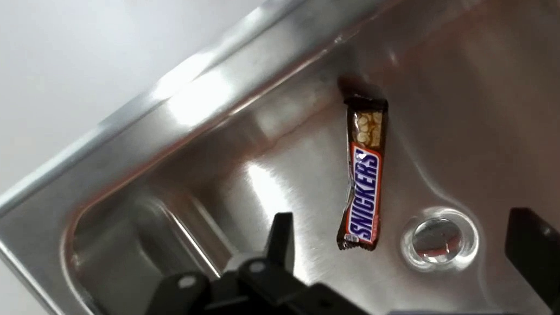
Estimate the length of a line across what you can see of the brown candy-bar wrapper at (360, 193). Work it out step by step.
True span ≈ 12.5 cm
Endpoints: (358, 246), (366, 98)
Span in pixels = √((366 - 358)² + (246 - 98)²) = 148 px
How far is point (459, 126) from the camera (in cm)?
32.1
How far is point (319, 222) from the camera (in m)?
0.358
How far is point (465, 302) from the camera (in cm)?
36.6
